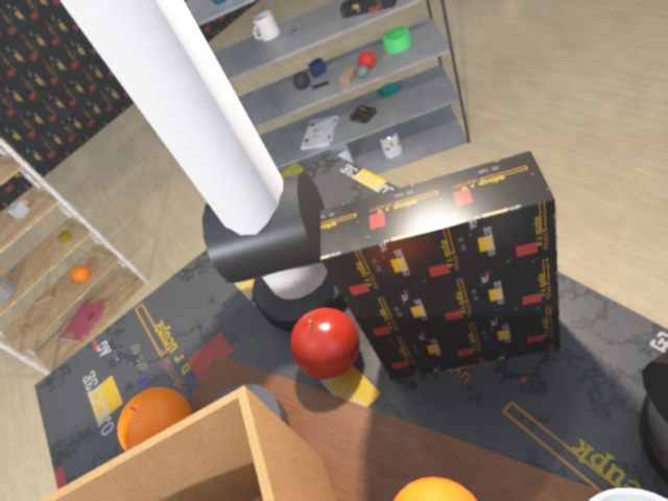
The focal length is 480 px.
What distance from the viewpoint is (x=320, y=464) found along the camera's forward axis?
19.26 inches

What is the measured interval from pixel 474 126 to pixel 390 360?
171.9 centimetres

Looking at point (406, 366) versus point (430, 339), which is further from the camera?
point (406, 366)

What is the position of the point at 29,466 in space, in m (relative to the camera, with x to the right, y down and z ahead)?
(-1.059, 0.751, 1.669)

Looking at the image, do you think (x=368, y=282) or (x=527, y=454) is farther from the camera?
(x=527, y=454)

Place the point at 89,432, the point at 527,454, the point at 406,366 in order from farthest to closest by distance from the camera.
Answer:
the point at 89,432 > the point at 406,366 > the point at 527,454

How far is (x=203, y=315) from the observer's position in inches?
27.87

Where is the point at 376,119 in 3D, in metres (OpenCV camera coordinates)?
(0.169, -0.525, 1.920)

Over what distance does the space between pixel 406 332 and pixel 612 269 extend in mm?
1171

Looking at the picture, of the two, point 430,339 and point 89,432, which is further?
point 89,432

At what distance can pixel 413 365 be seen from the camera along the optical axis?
0.51m

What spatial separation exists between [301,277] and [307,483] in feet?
0.81

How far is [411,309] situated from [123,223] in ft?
7.82

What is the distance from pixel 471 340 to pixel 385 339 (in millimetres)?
86

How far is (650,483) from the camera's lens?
0.39 meters

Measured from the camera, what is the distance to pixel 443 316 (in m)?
0.45

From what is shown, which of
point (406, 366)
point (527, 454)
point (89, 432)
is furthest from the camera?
point (89, 432)

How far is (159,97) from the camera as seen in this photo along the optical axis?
1.352 feet

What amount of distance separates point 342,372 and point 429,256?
8.27 inches

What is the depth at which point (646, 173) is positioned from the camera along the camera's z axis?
1.55m

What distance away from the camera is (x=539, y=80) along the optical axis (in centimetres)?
205.8

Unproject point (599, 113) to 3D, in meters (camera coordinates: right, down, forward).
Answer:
(1.000, -0.517, 1.804)

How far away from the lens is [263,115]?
6.044 feet
